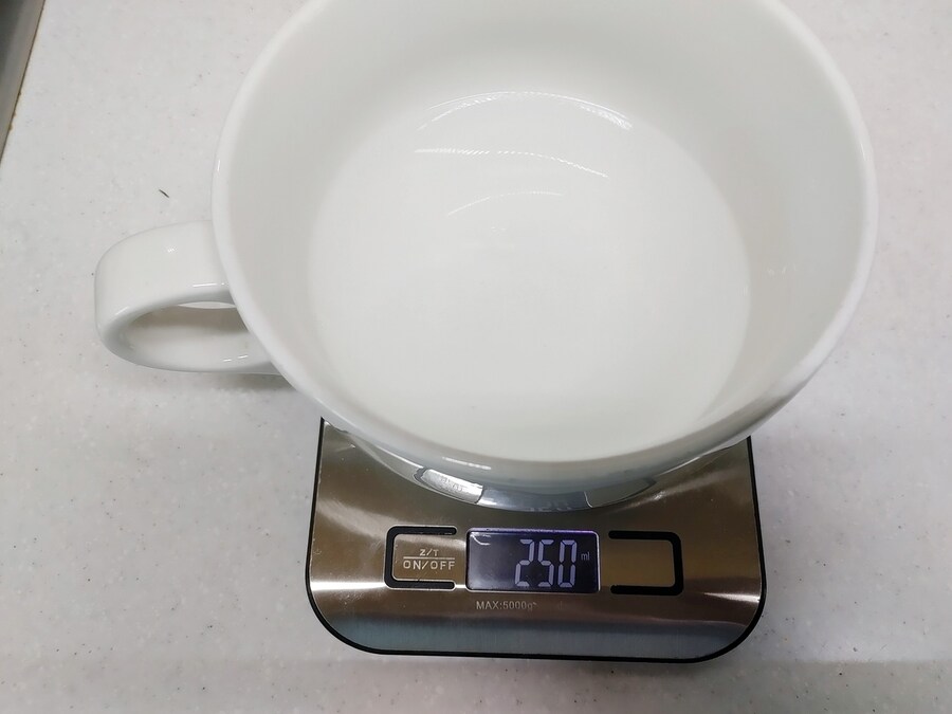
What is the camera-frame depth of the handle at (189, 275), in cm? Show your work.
Edge pixels: (103, 342), (259, 342)
Physical size across the view ≈ 4.6 cm
Apparent size = 259 - 103 = 156 px
Focal length ≈ 710 px
Depth = focal length * physical size / apparent size = 710 * 4.6 / 156 = 20.9 cm
